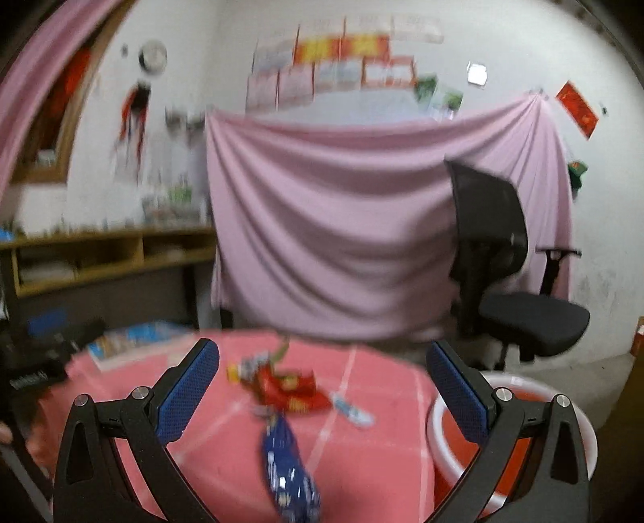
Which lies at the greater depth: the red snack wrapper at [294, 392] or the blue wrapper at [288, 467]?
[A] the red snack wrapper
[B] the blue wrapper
A

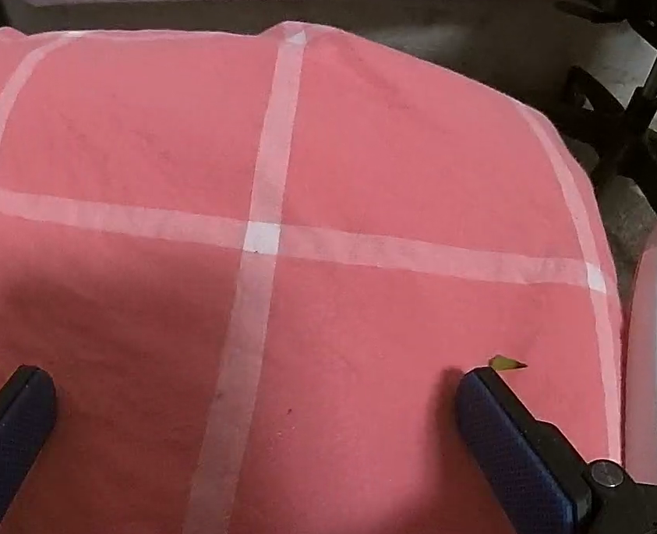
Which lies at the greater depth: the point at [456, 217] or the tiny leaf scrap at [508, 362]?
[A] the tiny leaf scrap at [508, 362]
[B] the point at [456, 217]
B

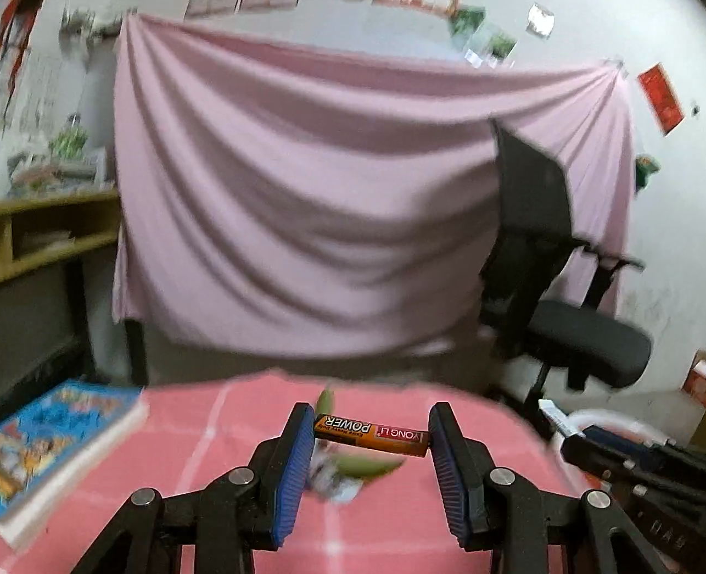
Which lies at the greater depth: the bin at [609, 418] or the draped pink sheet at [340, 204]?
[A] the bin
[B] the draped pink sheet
B

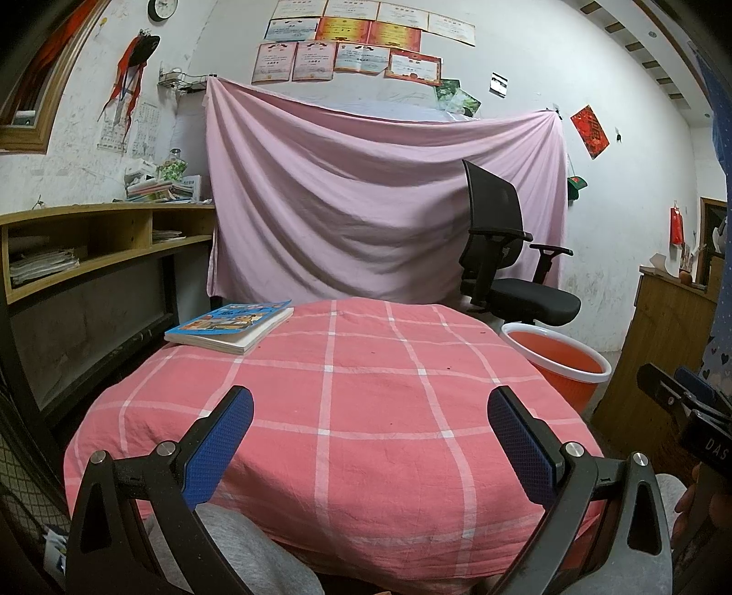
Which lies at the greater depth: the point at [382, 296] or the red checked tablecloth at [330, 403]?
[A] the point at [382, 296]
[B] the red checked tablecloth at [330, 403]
A

